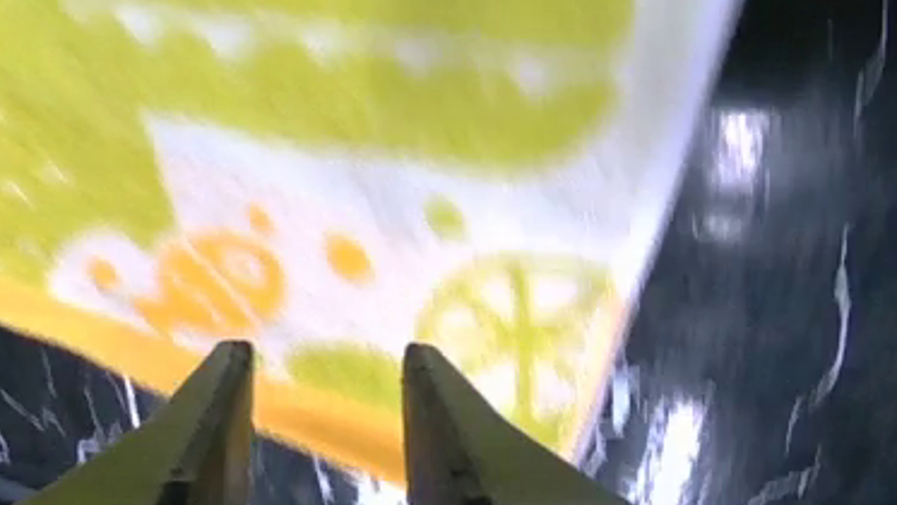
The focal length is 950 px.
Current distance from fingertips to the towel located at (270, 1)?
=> It measures 8.1 cm.
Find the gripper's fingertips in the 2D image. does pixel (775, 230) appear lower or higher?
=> In the 2D image, pixel (775, 230) appears higher than the gripper's fingertips.
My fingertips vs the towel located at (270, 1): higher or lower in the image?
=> The fingertips are lower in the image.
